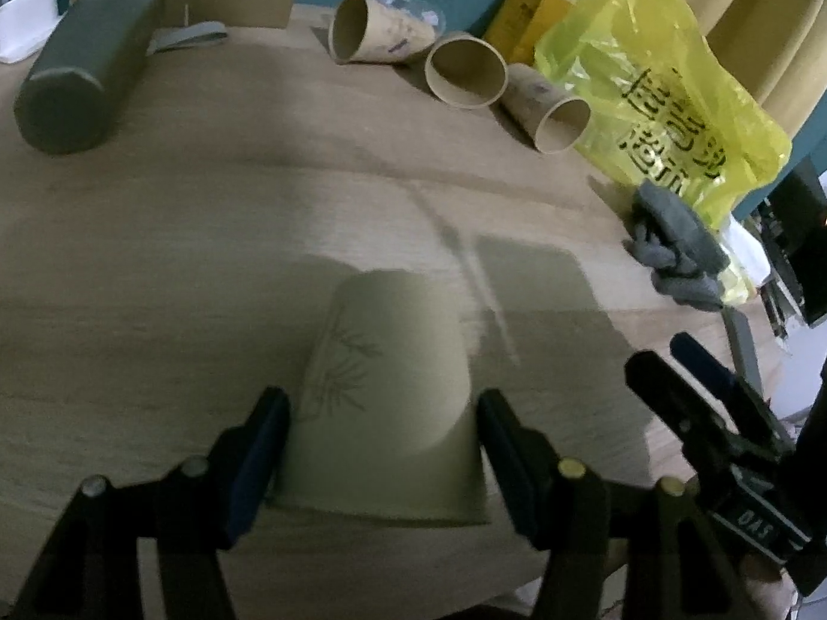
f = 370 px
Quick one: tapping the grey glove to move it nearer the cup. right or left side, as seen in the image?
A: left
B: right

B

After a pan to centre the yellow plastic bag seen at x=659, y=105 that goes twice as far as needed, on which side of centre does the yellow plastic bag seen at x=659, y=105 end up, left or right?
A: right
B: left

B

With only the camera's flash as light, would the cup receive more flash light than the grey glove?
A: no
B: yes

B

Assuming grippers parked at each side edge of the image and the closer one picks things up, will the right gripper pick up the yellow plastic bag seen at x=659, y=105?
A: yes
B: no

A

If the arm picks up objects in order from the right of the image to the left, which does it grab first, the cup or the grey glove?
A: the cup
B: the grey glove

B

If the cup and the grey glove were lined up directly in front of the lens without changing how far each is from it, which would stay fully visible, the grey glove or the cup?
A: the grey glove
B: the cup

B

